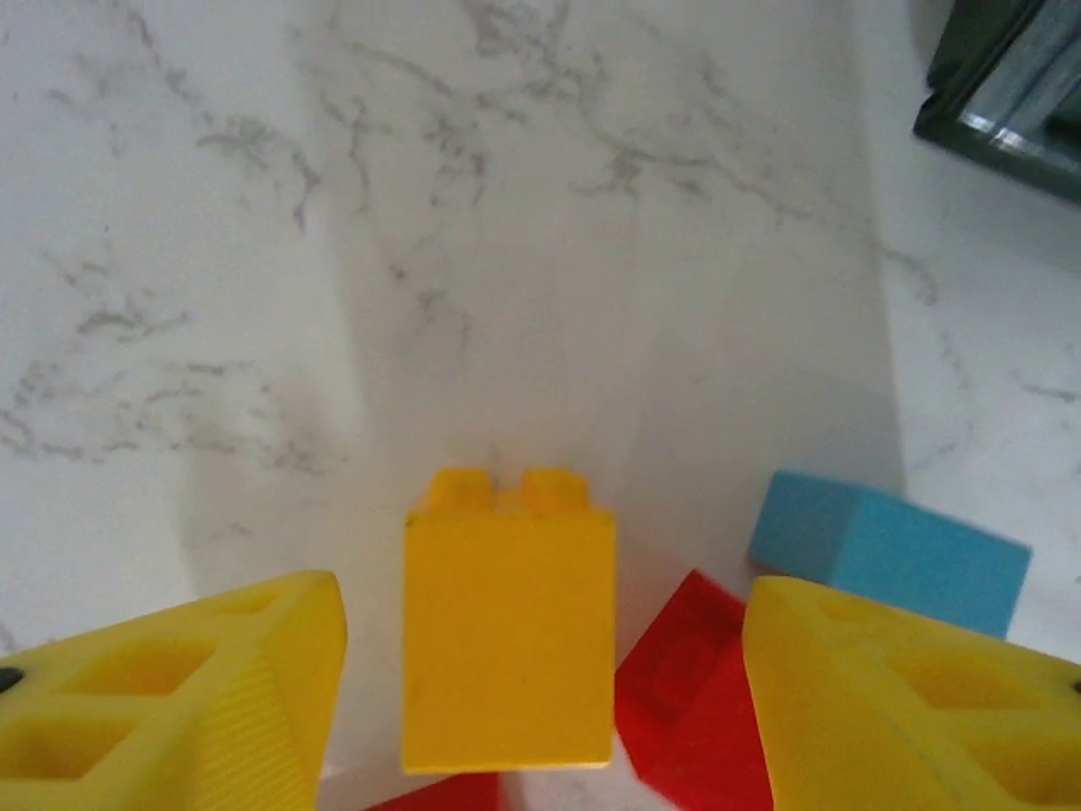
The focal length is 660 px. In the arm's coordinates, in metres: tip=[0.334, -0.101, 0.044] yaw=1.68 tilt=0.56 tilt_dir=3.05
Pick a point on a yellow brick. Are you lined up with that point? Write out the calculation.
Yellow brick: pixel (509, 634)
Going straight down, the gripper lands at: (542, 602)
Error right in the picture ≈ -0.005 m
Error up in the picture ≈ -0.006 m
Picture right, in the arm's axes = (cos(yaw), sin(yaw)) = (cos(1.68), sin(1.68)) = (-0.109, 0.994)
Picture up, in the arm's axes = (-sin(yaw), cos(yaw)) = (-0.994, -0.109)
Move = error right * picture right + error up * picture up = -0.005 * (-0.109, 0.994) + (-0.006) * (-0.994, -0.109) = (0.007, -0.004) m
Target = tip + move = (0.334, -0.101) + (0.007, -0.004) = (0.341, -0.105) m
Distance to move = sqrt(0.007^2 + (-0.004)^2) = 0.008 m
Lined up (within 0.02 m)? 0.008 < 0.02, so yes
